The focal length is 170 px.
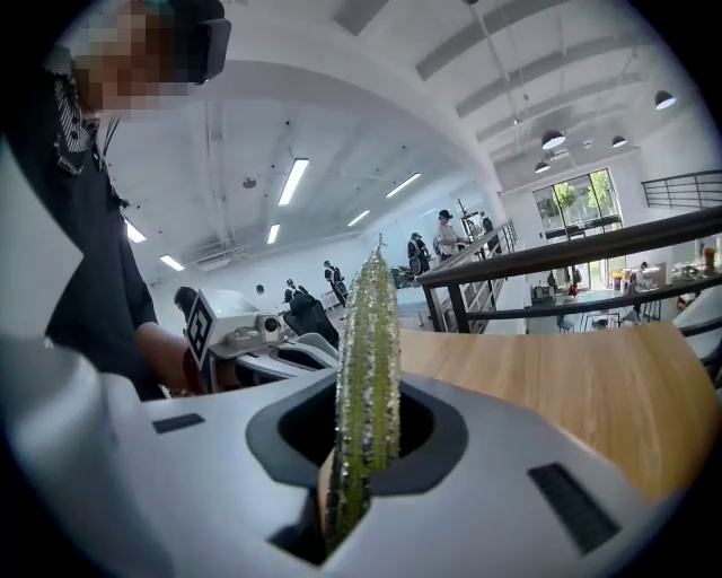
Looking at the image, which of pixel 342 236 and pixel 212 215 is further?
pixel 342 236

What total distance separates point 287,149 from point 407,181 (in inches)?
113.34

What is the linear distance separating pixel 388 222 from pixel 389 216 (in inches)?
9.50

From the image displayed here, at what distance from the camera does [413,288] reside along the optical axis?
172.8cm

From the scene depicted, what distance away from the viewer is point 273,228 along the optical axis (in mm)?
3690

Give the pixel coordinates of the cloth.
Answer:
(369, 350)

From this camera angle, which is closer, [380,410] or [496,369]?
[380,410]

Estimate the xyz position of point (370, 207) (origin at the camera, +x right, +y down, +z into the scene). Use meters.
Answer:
(0.234, -2.676, 5.751)

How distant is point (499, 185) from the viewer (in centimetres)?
468.0

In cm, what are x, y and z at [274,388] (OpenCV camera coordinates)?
(-4.4, 5.3, 7.0)

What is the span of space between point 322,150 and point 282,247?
10.407 feet

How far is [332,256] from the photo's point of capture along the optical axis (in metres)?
5.834

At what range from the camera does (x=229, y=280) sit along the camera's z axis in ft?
13.428

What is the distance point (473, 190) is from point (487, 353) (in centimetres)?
515.7

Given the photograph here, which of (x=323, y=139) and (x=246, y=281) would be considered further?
(x=246, y=281)

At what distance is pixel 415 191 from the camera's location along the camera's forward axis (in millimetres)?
4950

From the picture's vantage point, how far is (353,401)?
62mm

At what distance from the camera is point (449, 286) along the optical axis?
2.444ft
